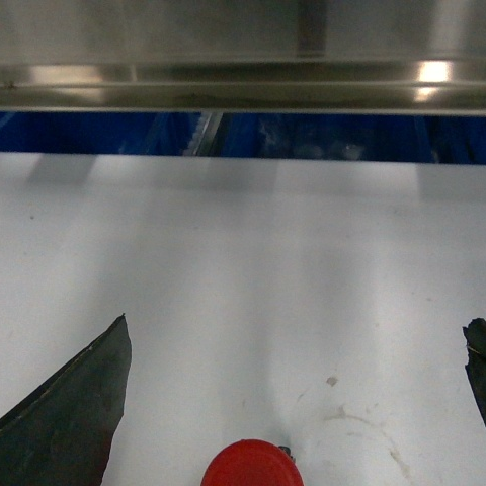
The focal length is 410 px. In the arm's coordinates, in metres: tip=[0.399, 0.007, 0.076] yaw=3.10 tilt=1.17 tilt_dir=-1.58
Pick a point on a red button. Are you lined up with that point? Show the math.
Red button: at (250, 463)
Spot straight below the gripper: (302, 449)
Offset right in the picture ≈ -0.018 m
Offset up in the picture ≈ -0.016 m
Picture right, in the arm's axes = (cos(yaw), sin(yaw)) = (cos(3.10), sin(3.10)) = (-0.999, 0.042)
Picture up, in the arm's axes = (-sin(yaw), cos(yaw)) = (-0.042, -0.999)
Move = offset right · picture right + offset up · picture up = -0.018 · (-0.999, 0.042) + (-0.016) · (-0.042, -0.999) = (0.019, 0.015) m
Goal = tip + move = (0.399, 0.007) + (0.019, 0.015) = (0.418, 0.022) m
Length of the move = √(0.019² + 0.015²) = 0.024 m
Lined up (within 0.02 m)? 0.024 ≥ 0.02, so no
